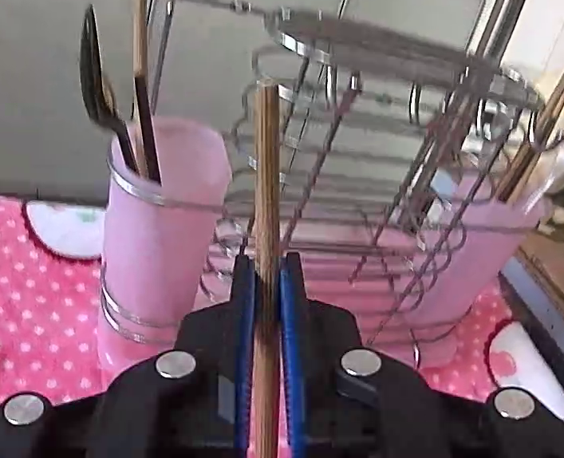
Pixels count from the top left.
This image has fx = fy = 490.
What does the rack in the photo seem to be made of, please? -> It seems to be made of shiny metal wire.
Of the two, the point at (106, 231) and the point at (519, 169), which is closest to the camera? -> The point at (106, 231).
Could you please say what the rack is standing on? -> A pink cloth with white dots
Okay, the point at (213, 325) versus the pink dotted cloth at (18, 308): which one's closer to the camera? -> The point at (213, 325).
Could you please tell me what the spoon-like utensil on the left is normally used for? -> Eating or scooping food
